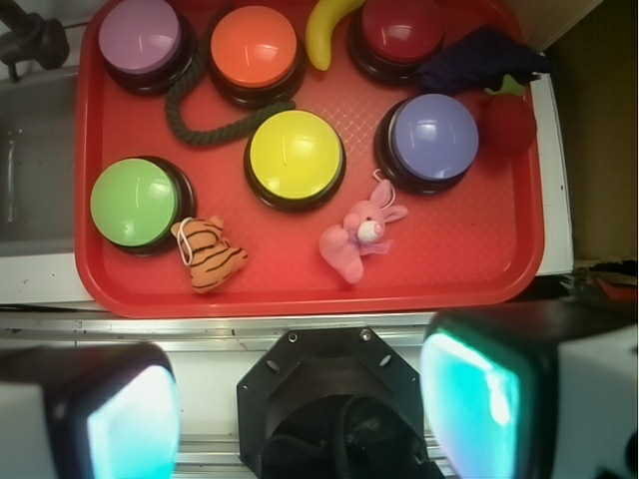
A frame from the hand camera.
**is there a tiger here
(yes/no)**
yes

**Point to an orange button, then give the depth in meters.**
(254, 49), 0.261 m

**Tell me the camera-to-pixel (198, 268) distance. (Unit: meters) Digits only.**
0.254

